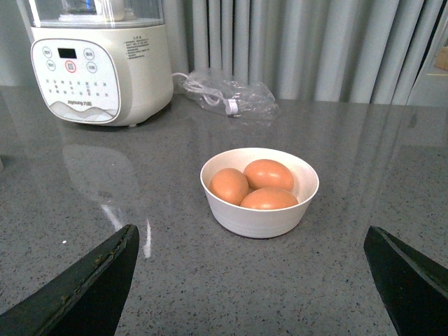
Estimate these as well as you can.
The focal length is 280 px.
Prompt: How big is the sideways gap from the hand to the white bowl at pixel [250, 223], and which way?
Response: 15 millimeters to the right, approximately.

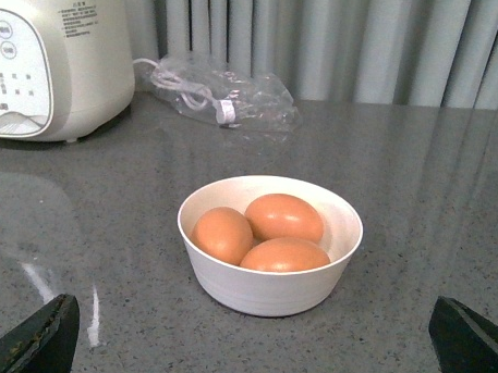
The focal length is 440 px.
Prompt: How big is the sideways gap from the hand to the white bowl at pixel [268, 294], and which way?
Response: 24 millimeters to the right, approximately.

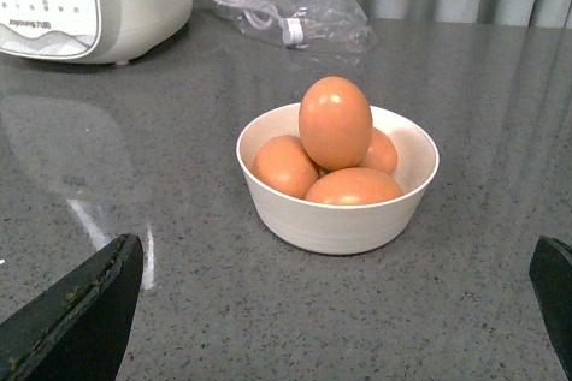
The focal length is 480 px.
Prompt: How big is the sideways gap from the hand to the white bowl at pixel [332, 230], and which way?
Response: 14 millimeters to the right, approximately.

